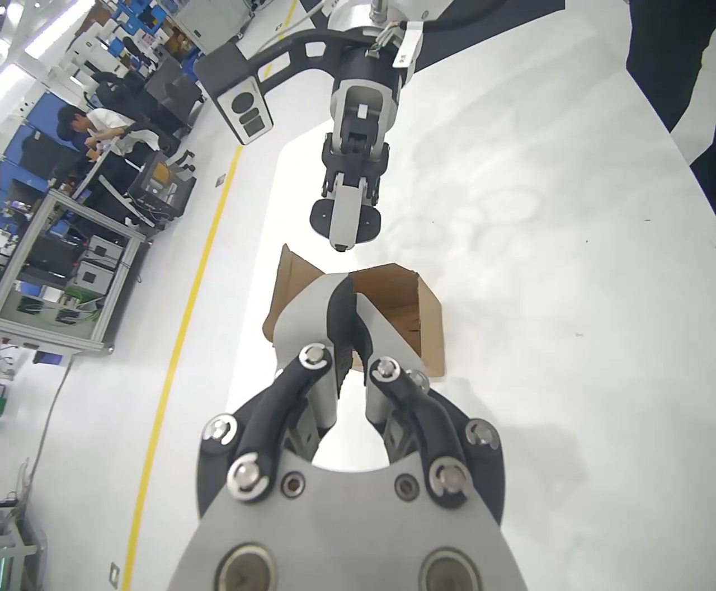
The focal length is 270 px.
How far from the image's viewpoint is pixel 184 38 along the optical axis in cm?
400.3

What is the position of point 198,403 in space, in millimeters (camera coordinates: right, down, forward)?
(-851, 587, 1474)

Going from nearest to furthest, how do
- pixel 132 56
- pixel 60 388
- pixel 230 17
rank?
1. pixel 60 388
2. pixel 132 56
3. pixel 230 17

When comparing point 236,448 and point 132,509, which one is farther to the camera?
point 132,509

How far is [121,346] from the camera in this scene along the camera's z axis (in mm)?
2254

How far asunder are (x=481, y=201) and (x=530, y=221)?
0.208 feet

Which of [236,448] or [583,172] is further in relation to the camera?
[583,172]

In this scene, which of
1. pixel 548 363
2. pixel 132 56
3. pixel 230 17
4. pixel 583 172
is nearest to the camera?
pixel 548 363

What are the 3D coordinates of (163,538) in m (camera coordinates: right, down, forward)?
(-0.970, 1.243, 1.273)

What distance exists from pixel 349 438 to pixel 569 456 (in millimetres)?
209

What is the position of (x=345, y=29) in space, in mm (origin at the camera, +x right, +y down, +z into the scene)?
(-3, -205, 191)

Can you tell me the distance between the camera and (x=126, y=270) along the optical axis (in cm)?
247.1

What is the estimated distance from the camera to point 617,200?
0.245 meters

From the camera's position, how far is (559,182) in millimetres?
281

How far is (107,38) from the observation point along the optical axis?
9.689 feet

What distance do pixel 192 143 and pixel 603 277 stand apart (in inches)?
166.87

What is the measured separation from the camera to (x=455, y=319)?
0.292 meters

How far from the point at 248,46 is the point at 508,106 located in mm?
5181

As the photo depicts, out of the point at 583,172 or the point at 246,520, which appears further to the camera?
the point at 583,172

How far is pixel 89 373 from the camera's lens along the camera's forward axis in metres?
2.443

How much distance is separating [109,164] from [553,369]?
11.213 ft

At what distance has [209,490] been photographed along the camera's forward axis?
0.197ft

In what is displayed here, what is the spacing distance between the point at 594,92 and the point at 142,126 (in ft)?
11.903
